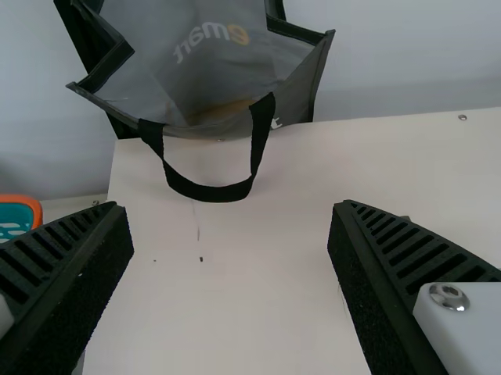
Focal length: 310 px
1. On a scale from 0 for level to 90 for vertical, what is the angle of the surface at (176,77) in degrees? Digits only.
84
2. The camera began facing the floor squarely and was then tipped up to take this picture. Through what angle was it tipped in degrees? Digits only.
34
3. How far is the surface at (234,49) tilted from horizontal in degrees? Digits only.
76
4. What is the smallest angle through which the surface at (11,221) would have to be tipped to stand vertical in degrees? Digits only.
5
